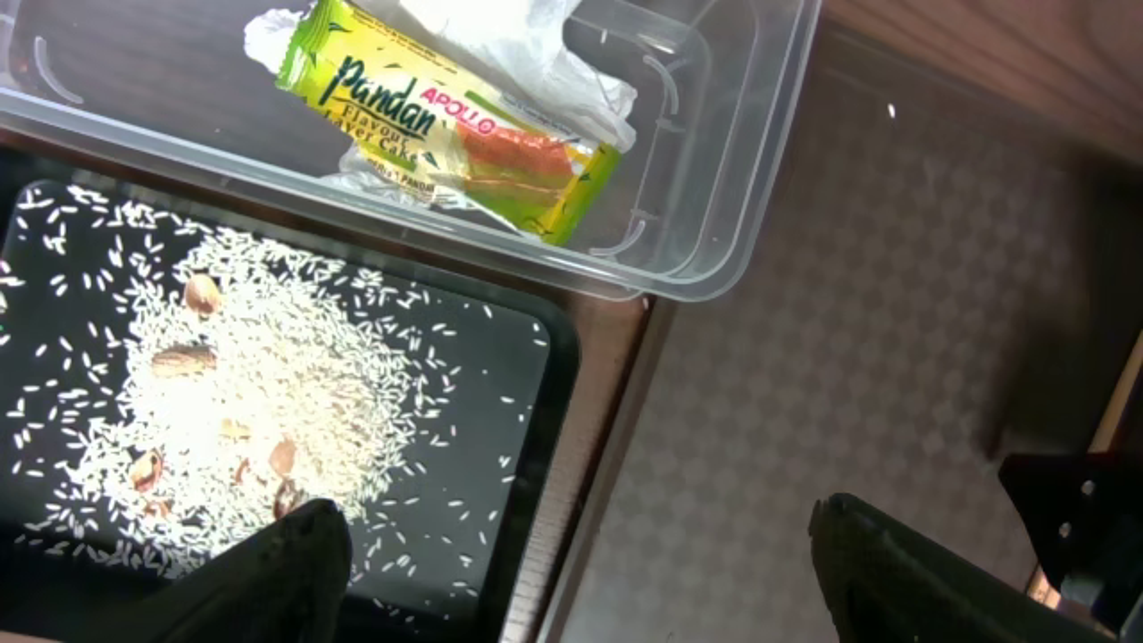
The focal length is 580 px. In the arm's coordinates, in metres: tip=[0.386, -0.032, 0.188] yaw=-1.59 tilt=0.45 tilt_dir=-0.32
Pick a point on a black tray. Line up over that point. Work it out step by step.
Black tray: at (522, 368)
Going straight down, the gripper lands at: (518, 380)
Gap right in the image: about 0.002 m
Gap up in the image: about 0.005 m
Image right, in the arm's axes = (cos(yaw), sin(yaw)) = (cos(-1.59), sin(-1.59)) = (-0.019, -1.000)
Image up, in the arm's axes = (-sin(yaw), cos(yaw)) = (1.000, -0.019)
Move = gap right * image right + gap up * image up = 0.002 * (-0.019, -1.000) + 0.005 * (1.000, -0.019) = (0.005, -0.002) m
New position = tip + move = (0.386, -0.032) + (0.005, -0.002) = (0.391, -0.034) m
Length of the move = sqrt(0.005^2 + (-0.002)^2) = 0.005 m
Lined up before the move (within 0.02 m)? 0.005 < 0.02, so yes
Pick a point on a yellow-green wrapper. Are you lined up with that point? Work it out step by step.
Yellow-green wrapper: at (450, 136)
Going straight down, the gripper lands at: (518, 380)
Gap right in the image: about -0.031 m
Gap up in the image: about 0.108 m
Image right, in the arm's axes = (cos(yaw), sin(yaw)) = (cos(-1.59), sin(-1.59)) = (-0.019, -1.000)
Image up, in the arm's axes = (-sin(yaw), cos(yaw)) = (1.000, -0.019)
Move = gap right * image right + gap up * image up = -0.031 * (-0.019, -1.000) + 0.108 * (1.000, -0.019) = (0.109, 0.029) m
New position = tip + move = (0.386, -0.032) + (0.109, 0.029) = (0.495, -0.003) m
Length of the move = sqrt(0.109^2 + 0.029^2) = 0.113 m
Lined up (within 0.02 m)? 0.113 >= 0.02, so no
